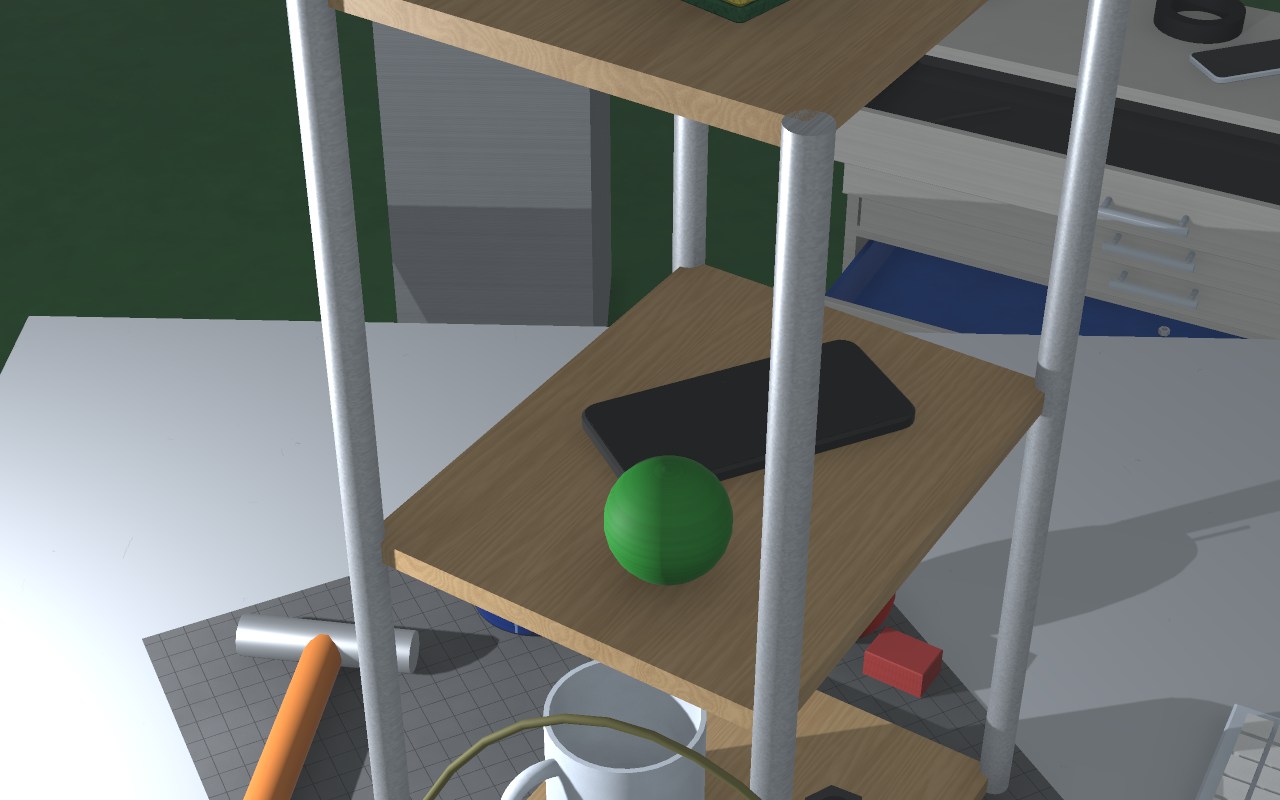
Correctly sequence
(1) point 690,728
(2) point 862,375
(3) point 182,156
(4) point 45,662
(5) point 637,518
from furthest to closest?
(3) point 182,156 → (4) point 45,662 → (1) point 690,728 → (2) point 862,375 → (5) point 637,518

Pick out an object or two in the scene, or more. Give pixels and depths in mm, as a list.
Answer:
- hammer (305,687): 1222 mm
- phone (737,414): 989 mm

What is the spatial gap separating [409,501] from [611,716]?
0.267 metres

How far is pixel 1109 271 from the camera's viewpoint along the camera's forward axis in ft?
8.367

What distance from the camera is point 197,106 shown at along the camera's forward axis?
11.153 ft

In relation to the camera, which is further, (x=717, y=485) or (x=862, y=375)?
(x=862, y=375)

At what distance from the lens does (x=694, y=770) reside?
3.597ft

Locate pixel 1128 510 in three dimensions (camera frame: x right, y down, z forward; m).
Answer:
(0.335, 0.076, 1.398)

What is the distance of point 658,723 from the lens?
116.0 cm

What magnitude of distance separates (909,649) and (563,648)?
21.6 centimetres

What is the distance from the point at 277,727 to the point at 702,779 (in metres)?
0.261

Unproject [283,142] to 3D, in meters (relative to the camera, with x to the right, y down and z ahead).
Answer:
(-0.577, -0.417, 3.302)

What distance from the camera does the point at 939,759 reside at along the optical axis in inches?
46.98

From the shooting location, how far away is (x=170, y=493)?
1412 millimetres

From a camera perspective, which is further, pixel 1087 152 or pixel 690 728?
pixel 690 728

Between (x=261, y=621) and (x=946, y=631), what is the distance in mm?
432

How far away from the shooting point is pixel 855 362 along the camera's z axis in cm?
102.4

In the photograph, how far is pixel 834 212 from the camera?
312.8 centimetres
